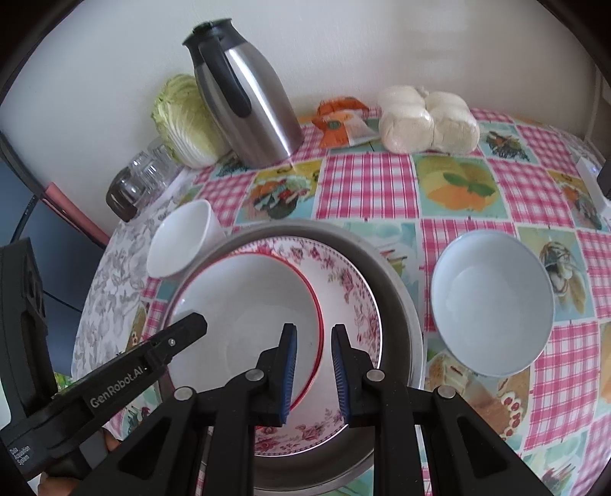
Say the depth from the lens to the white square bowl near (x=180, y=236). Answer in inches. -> 12.0 inches, roughly.
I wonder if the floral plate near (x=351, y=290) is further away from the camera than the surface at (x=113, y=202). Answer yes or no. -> No
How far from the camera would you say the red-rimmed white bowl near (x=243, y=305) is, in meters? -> I'd say 0.171 meters.
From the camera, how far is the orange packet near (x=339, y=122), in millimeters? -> Roughly 296 millimeters.
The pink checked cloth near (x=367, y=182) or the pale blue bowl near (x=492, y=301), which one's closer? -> It looks like the pale blue bowl is nearer.
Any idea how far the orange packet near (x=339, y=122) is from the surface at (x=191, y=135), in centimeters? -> They're about 26.5 centimeters apart.
